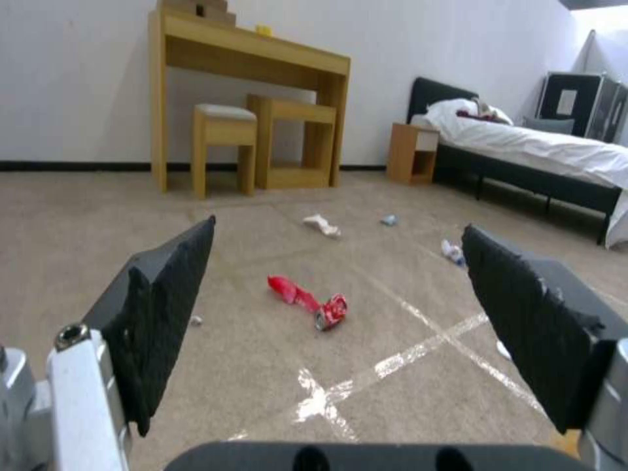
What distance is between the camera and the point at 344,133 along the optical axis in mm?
3112

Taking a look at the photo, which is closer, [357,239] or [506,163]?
[357,239]

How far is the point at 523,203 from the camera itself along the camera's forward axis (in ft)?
10.121

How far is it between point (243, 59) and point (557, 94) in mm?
5261

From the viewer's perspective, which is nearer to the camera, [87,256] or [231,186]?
[87,256]

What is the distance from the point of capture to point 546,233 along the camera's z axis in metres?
2.349

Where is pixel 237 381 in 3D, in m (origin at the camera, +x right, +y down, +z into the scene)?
(-0.193, 0.283, 0.801)

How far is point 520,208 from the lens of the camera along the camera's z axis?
2912mm

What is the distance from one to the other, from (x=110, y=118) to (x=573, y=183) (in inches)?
130.00

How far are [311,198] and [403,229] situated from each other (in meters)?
0.657

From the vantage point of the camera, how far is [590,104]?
15.520 feet

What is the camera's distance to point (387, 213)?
2214 mm

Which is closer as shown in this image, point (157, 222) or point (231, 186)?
point (157, 222)

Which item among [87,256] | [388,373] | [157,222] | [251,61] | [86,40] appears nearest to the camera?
[388,373]

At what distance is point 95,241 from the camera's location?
1.284 meters

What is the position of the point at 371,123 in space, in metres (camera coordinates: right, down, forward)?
(0.583, -0.838, 3.289)

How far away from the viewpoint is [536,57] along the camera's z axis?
495.7 cm

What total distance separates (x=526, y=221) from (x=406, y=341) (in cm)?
209.7

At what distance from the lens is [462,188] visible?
338.1cm

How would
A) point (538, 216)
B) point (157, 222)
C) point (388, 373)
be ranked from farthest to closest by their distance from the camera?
point (538, 216)
point (157, 222)
point (388, 373)

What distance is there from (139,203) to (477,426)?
1.693m

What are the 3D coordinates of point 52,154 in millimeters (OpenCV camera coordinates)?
(-1560, -346, 1880)

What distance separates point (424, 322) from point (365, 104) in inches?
92.99
